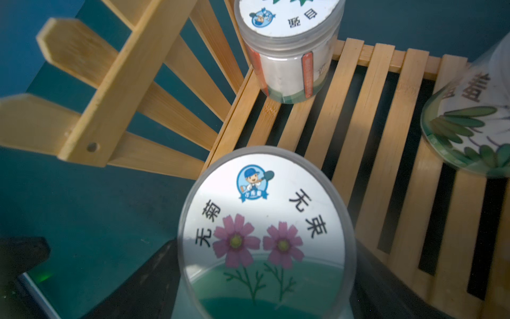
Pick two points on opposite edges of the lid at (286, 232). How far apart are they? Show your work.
Actual size ≈ 8.0 cm
Endpoints: (179, 232), (353, 232)
Apparent size = 353 - 179 = 174 px
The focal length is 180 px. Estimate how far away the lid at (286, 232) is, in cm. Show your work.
Distance = focal length * actual size / apparent size = 180 * 8.0 / 174 = 8.3 cm
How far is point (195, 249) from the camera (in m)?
0.08
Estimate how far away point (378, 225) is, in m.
0.16
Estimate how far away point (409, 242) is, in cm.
15.2
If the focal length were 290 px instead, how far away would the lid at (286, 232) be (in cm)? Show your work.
Distance = focal length * actual size / apparent size = 290 * 8.0 / 174 = 13.3 cm
